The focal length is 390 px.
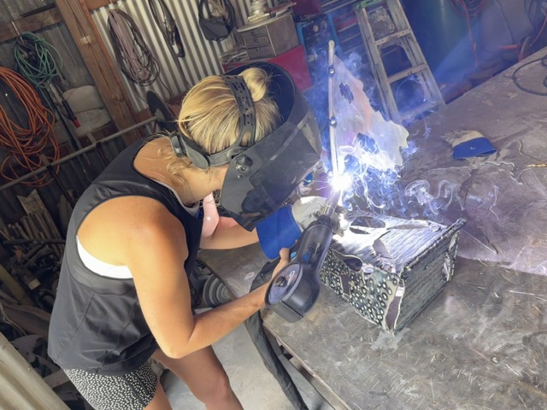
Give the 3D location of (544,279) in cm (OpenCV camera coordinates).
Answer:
(102, 28, 145)

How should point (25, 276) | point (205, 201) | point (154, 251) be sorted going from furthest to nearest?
point (25, 276)
point (205, 201)
point (154, 251)

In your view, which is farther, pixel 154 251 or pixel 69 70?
pixel 69 70

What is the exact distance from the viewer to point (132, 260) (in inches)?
46.2

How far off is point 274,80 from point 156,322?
37.6 inches

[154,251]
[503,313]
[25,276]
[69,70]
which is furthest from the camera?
[69,70]

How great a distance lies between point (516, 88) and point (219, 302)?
2.86 m

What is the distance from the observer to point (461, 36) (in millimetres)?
4957

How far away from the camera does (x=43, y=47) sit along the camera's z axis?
3.93 m

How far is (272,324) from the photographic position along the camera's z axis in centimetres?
165

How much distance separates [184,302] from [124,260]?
0.77ft

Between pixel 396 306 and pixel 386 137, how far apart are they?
50.4 inches

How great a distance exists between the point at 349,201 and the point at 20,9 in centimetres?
400

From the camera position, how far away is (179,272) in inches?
47.5

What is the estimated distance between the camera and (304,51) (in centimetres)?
387

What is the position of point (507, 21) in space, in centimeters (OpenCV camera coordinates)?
(300, -235, 496)

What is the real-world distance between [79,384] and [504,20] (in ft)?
19.5

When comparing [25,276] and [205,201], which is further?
[25,276]

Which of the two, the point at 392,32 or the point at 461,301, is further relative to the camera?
the point at 392,32

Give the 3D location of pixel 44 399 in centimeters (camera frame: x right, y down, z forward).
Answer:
(-114, 97, 193)

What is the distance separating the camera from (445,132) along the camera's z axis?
8.63 feet

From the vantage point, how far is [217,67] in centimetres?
496

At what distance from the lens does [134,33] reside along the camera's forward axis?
4.31 m
